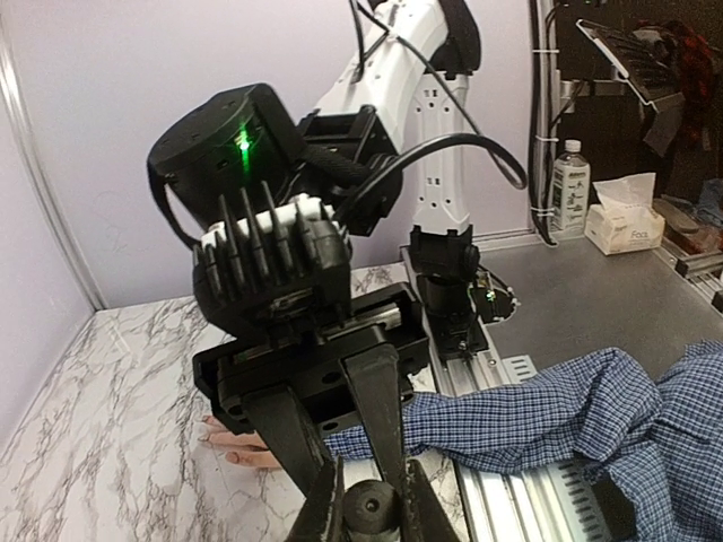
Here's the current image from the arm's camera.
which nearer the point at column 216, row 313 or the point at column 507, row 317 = the point at column 216, row 313
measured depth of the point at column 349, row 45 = 54.7 centimetres
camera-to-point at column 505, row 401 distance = 36.1 centimetres
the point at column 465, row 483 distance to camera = 33.6 centimetres
